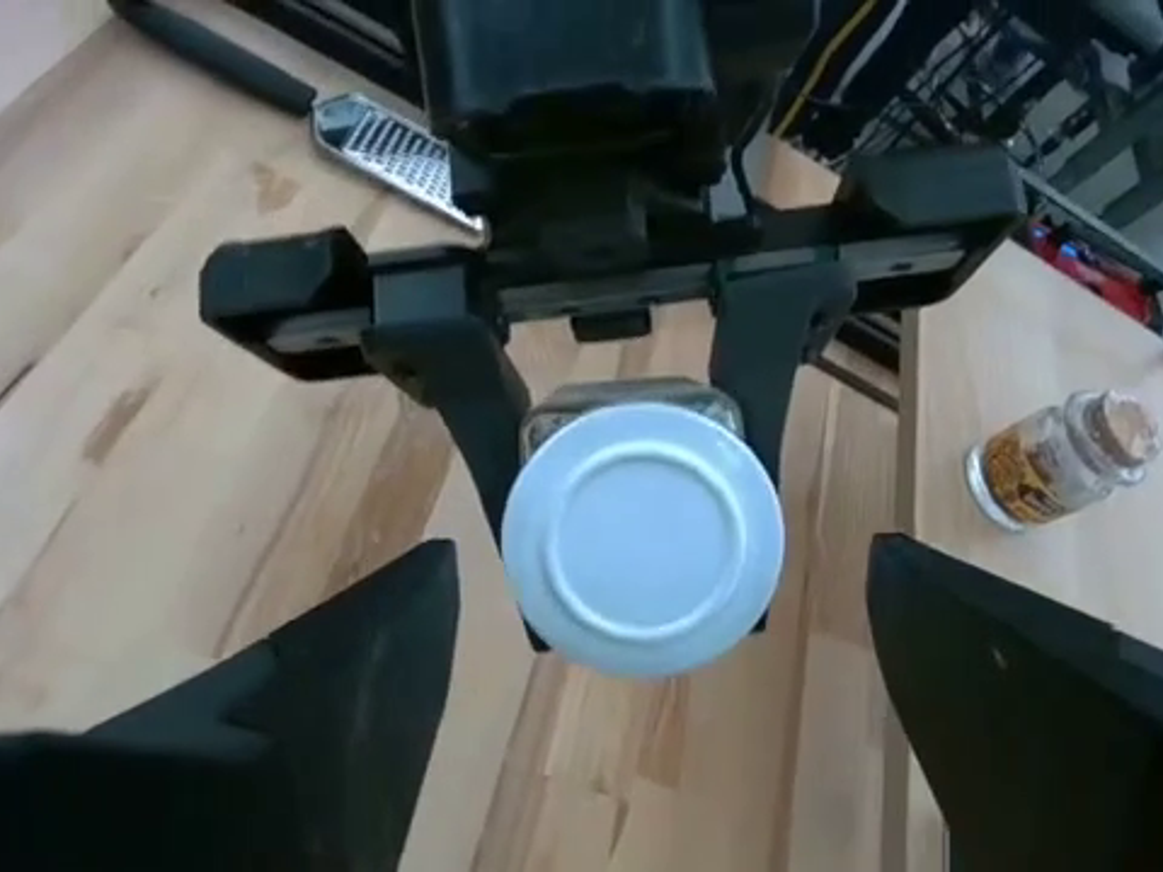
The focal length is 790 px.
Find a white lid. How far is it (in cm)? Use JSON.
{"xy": [640, 512], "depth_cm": 12.3}
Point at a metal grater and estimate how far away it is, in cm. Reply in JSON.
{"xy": [367, 134], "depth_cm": 46.6}
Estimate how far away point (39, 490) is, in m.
0.312
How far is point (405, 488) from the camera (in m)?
0.380
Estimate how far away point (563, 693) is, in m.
0.367
